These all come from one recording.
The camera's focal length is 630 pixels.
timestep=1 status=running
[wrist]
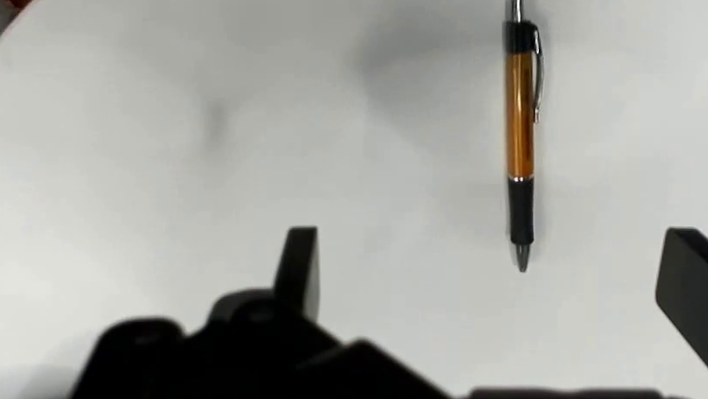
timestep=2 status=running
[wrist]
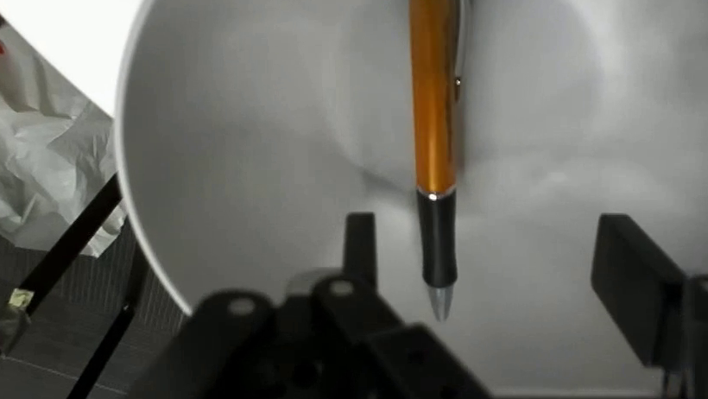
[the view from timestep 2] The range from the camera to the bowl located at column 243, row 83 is 18 centimetres.
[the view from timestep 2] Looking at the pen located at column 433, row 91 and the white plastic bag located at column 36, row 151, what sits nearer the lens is the pen.
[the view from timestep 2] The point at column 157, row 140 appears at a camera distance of 16 centimetres.
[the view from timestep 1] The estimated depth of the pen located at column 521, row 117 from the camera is 32 centimetres.
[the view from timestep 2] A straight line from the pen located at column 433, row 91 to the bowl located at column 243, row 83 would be 6 centimetres long.
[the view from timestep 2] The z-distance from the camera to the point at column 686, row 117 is 18 centimetres.
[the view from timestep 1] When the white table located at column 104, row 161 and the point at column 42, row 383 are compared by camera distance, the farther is the point at column 42, row 383.
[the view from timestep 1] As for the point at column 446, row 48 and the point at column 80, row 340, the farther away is the point at column 80, row 340.
